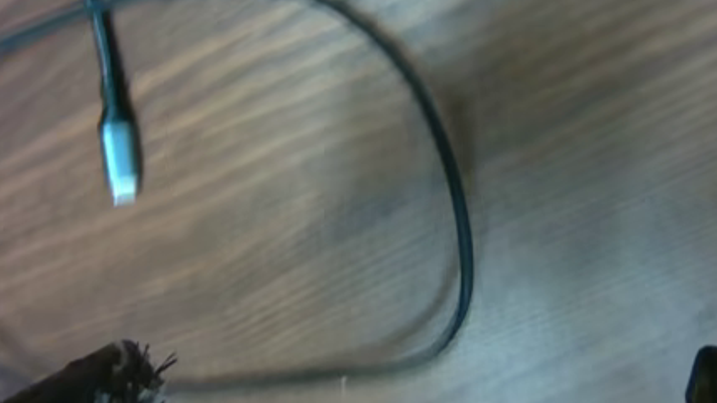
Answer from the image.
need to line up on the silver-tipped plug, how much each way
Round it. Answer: left 11 cm / up 0 cm
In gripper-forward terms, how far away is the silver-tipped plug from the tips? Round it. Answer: roughly 10 cm
